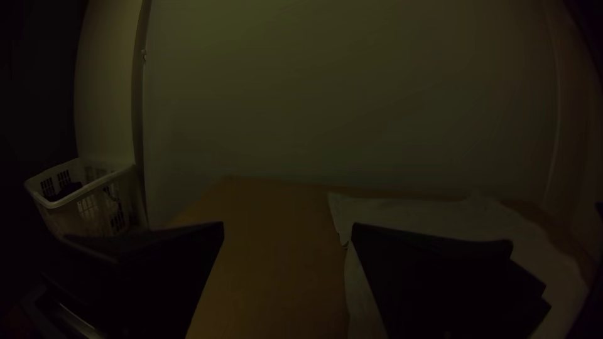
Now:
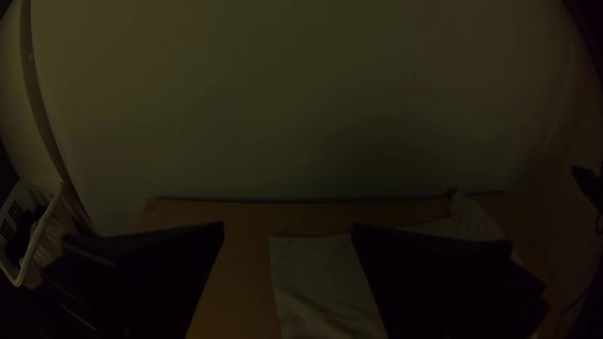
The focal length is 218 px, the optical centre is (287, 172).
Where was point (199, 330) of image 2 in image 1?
[262, 233]
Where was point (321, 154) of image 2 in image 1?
[365, 145]
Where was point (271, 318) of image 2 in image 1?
[330, 231]
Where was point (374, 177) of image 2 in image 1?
[405, 170]
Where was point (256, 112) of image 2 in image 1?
[323, 109]
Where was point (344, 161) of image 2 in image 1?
[381, 152]
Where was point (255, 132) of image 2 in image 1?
[321, 123]
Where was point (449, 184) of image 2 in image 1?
[469, 186]
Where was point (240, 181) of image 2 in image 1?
[305, 163]
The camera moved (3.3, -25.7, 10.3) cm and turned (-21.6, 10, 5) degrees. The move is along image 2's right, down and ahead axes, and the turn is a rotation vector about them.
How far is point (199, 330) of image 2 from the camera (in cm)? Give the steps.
Match in image 1: (262, 233)
Lens distortion: too large to triangulate
Depth by eye ≈ 23.5 cm
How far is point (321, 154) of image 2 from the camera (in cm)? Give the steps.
Match in image 1: (365, 145)
Lens distortion: small
Corrected for the turn = (365, 145) rotated by (21.6, -10, -5) degrees = (325, 50)
Parallax in y = 50 - 154 = -104 px
Pixels from centre = 50 - 172 = -122 px
Depth = (focal length × move down - pixels from centre × move ahead) / parallax = (218 × (-25.7) - (-122) × 10.3) / (-104) = (-5602.6 - (-1256.6)) / (-104) = -4346 / (-104) = 41.8 cm
